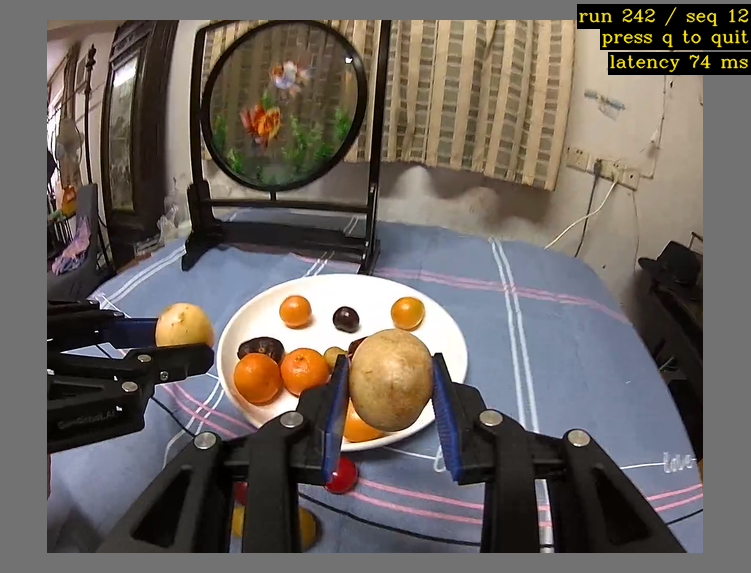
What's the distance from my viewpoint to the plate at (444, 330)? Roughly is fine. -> 32 cm
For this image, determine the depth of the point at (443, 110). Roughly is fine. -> 81 cm
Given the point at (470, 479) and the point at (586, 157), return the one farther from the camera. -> The point at (586, 157)
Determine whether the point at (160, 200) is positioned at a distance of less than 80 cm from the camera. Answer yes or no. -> No
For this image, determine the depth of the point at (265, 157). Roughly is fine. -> 43 cm
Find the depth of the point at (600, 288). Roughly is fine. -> 44 cm
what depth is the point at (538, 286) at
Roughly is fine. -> 43 cm
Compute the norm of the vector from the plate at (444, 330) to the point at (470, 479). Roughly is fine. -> 27 cm
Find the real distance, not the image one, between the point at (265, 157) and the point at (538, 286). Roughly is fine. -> 49 cm
